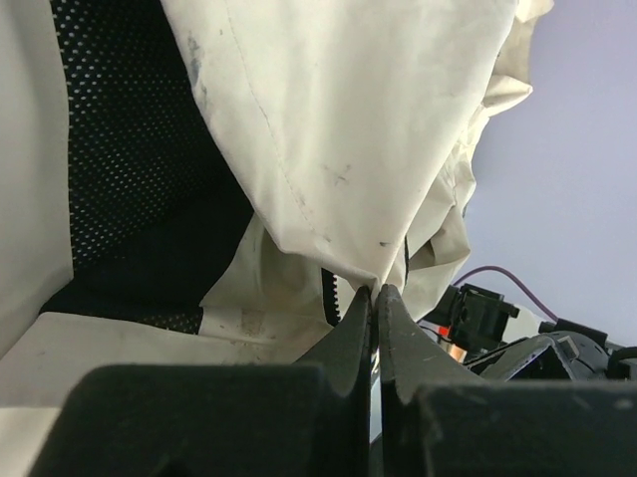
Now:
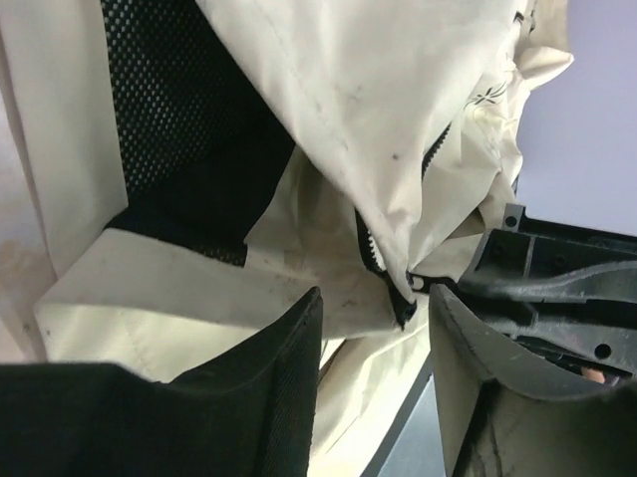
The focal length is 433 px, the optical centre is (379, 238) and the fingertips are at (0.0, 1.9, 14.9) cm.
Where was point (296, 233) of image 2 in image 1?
[256, 290]
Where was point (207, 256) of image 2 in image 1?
[159, 327]
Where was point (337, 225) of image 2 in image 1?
[302, 284]
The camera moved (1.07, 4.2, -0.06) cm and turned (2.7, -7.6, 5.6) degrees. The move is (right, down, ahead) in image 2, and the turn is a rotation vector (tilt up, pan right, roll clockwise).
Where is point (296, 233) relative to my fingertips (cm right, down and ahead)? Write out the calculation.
Same point in image 1: (256, 290)
Lens distortion: small
Corrected for the turn = (256, 290) rotated by (-2.7, 7.6, -5.6) degrees = (322, 318)
Disparity in y = 318 - 233 = 85 px
Pixels from centre = 318 - 238 = 80 px
Depth = (focal length * move down - pixels from centre * move ahead) / disparity = (433 * 4.2 - 80 * (-0.06)) / 85 = (1818.6 - (-4.8)) / 85 = 1823.4 / 85 = 21.5 cm
Right of the camera = (x - centre x) * depth / focal length = (296 - 379) * 21.5 / 433 = -4.1 cm
Down from the camera = (y - centre y) * depth / focal length = (233 - 238) * 21.5 / 433 = -0.2 cm
Offset = (right, down, depth) - fingertips = (-4.1, -0.2, 21.5) - (0.0, 1.9, 14.9) = (-4.1, -2.1, 6.6) cm
Is that point where the fingertips would close? no
